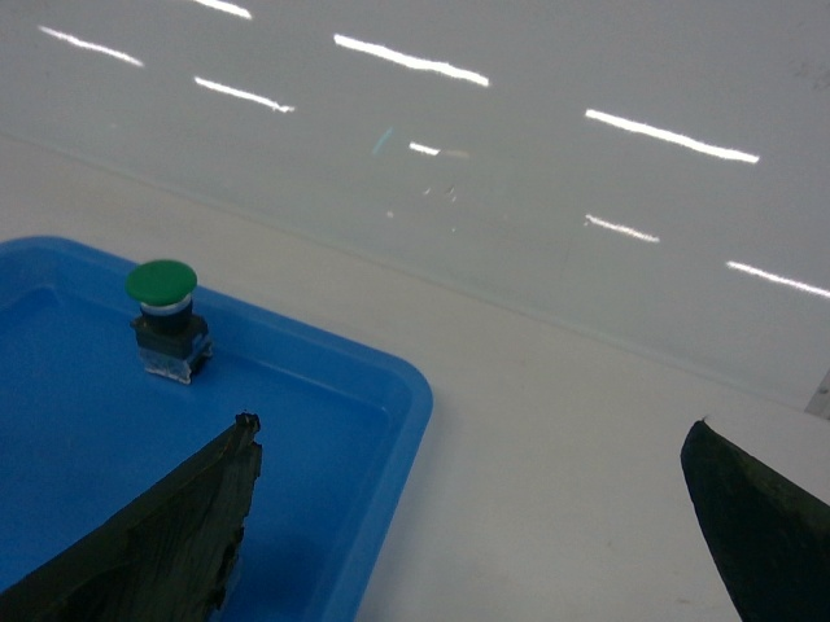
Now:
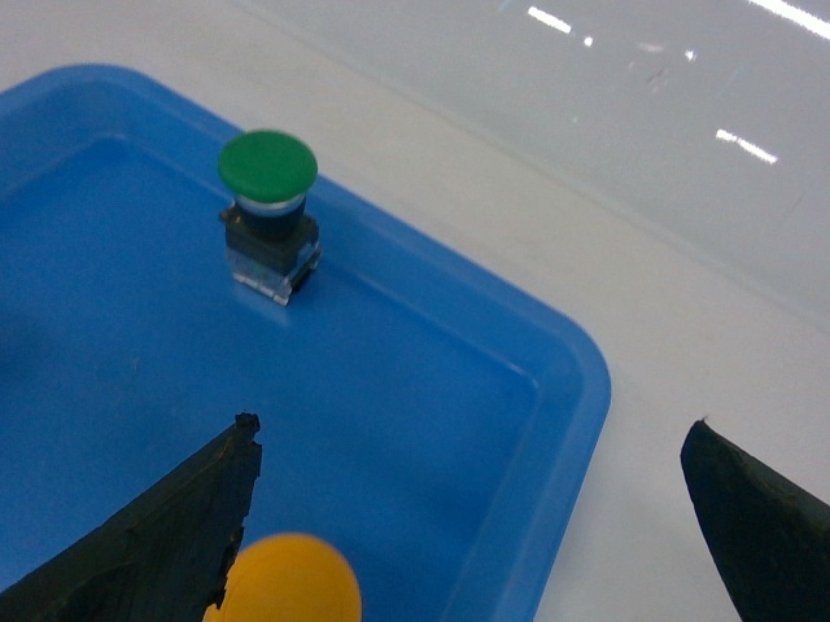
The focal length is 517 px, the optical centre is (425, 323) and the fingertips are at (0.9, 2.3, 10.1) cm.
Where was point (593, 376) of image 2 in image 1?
[418, 392]
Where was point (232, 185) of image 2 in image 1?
[136, 297]
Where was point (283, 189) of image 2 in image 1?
[173, 294]
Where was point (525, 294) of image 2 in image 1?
[366, 346]
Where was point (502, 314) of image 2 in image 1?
[351, 363]
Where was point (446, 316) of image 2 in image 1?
[313, 375]
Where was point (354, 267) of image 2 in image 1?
[241, 351]
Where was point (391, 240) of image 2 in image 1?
[267, 327]
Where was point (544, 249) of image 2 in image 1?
[389, 319]
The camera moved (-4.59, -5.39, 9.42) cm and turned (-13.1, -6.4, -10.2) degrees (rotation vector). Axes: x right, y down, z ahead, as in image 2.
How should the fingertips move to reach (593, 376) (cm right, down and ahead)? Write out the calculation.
Match in image 1: (418, 392)
Lens distortion: small
Without the rotation = (418, 392) rotated by (13.1, 6.4, 10.2) degrees = (474, 277)
Shift in x = 474 - 593 = -119 px
Pixels from centre = 474 - 425 = 49 px
Depth = (focal length * move right - pixels from centre * move ahead) / shift = (517 * (-4.59) - 49 * 9.42) / (-119) = (-2373.03 - 461.58) / (-119) = -2834.61 / (-119) = 23.8 cm
Right of the camera = (x - centre x) * depth / focal length = (593 - 425) * 23.8 / 517 = 7.7 cm
Down from the camera = (y - centre y) * depth / focal length = (376 - 323) * 23.8 / 517 = 2.4 cm
Offset = (right, down, depth) - fingertips = (7.7, 2.4, 23.8) - (0.9, 2.3, 10.1) = (6.8, 0.1, 13.7) cm
Would the fingertips close on that exact spot? no
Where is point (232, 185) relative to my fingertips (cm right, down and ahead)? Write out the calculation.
Match in image 1: (136, 297)
Lens distortion: small
Without the rotation = (136, 297) rotated by (13.1, 6.4, 10.2) degrees = (215, 134)
Shift in y = 134 - 185 = -51 px
Pixels from centre = 134 - 323 = -189 px
Depth = (focal length * move down - pixels from centre * move ahead) / shift = (517 * (-5.39) - (-189) * 9.42) / (-51) = (-2786.63 - (-1780.38)) / (-51) = -1006.25 / (-51) = 19.7 cm
Right of the camera = (x - centre x) * depth / focal length = (232 - 425) * 19.7 / 517 = -7.4 cm
Down from the camera = (y - centre y) * depth / focal length = (185 - 323) * 19.7 / 517 = -5.3 cm
Offset = (right, down, depth) - fingertips = (-7.4, -5.3, 19.7) - (0.9, 2.3, 10.1) = (-8.3, -7.6, 9.6) cm
Would the fingertips close on that exact spot? no
